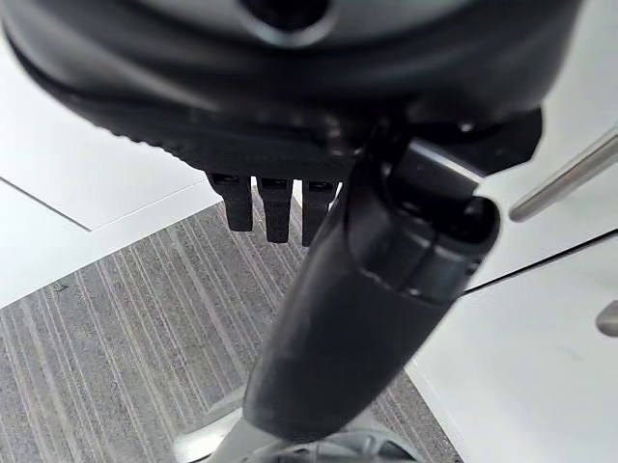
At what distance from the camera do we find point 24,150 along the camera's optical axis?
36.9cm

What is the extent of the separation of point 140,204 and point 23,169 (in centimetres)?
18.7

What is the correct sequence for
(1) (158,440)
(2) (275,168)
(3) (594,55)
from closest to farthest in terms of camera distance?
(2) (275,168) < (3) (594,55) < (1) (158,440)

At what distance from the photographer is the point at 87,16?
3.4cm

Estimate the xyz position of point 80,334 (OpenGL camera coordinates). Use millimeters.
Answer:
(-478, -179, -577)

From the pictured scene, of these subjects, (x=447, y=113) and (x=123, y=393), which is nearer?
(x=447, y=113)

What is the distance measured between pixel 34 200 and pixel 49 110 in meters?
0.17

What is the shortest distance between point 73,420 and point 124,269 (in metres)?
0.29

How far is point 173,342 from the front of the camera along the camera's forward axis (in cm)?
58.1

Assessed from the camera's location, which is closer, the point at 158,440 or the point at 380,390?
the point at 380,390

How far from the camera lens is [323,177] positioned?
2.86 inches

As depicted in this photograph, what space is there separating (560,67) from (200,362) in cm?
64.8

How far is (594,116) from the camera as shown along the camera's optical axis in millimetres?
105

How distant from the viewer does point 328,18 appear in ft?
0.12

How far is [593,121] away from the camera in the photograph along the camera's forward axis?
106 mm

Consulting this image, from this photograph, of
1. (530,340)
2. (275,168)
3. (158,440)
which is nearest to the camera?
(275,168)

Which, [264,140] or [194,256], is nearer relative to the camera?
[264,140]

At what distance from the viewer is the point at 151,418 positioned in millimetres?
543

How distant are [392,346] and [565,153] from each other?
0.407 feet

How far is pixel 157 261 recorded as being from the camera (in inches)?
25.04

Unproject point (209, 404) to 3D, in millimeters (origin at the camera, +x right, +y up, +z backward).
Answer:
(-214, -304, -552)

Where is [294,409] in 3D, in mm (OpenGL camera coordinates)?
(-7, -40, -71)

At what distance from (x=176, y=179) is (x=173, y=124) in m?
0.58
